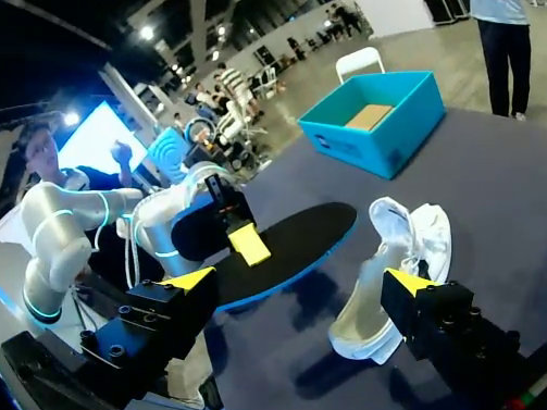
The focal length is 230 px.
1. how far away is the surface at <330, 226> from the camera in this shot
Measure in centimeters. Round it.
Depth: 20cm.
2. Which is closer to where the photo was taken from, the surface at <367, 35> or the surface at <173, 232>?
It's the surface at <173, 232>.
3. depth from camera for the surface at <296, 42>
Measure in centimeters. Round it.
The camera is 566cm from the surface at <296, 42>.
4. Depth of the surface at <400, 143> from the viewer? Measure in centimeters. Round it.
46cm from the camera.
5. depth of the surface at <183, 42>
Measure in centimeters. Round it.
I'd estimate 528cm.
